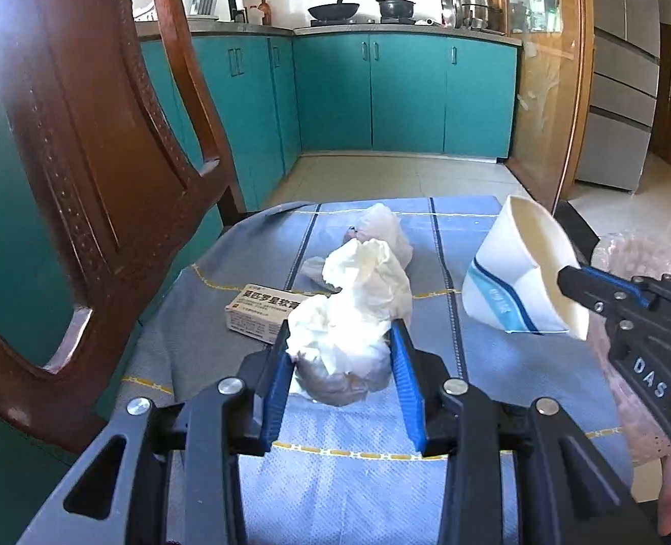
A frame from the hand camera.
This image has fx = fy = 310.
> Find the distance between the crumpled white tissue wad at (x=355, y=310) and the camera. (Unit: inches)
It's 4.6 in away.
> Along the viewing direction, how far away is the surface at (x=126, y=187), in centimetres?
It's about 21.4 cm away.
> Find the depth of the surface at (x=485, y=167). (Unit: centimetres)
About 160.7 cm.
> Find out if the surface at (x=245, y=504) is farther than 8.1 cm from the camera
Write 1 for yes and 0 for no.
1
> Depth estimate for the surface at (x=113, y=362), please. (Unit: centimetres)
It's roughly 17.7 cm from the lens.
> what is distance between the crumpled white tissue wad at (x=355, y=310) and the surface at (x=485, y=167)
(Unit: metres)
~1.838 m
